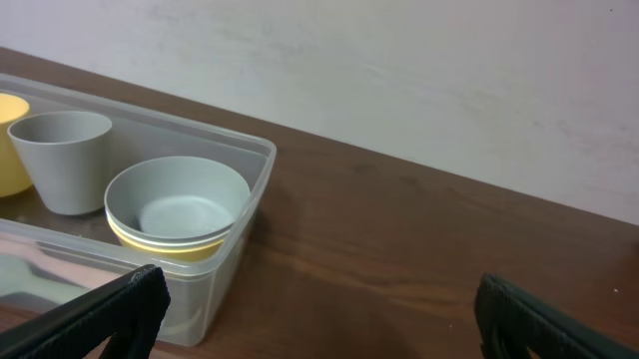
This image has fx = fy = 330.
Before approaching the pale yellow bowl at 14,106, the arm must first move 0.289 meters left and 0.007 meters up.
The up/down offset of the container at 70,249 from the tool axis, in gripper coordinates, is 0.044 meters down.
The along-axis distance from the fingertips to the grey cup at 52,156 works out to 0.176 meters.
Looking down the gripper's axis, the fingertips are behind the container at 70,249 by 0.079 meters.
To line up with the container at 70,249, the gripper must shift left.
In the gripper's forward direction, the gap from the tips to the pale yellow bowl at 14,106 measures 0.232 meters.
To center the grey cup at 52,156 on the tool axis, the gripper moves 0.221 meters left and 0.023 meters down.
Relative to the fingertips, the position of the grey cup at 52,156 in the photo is higher.
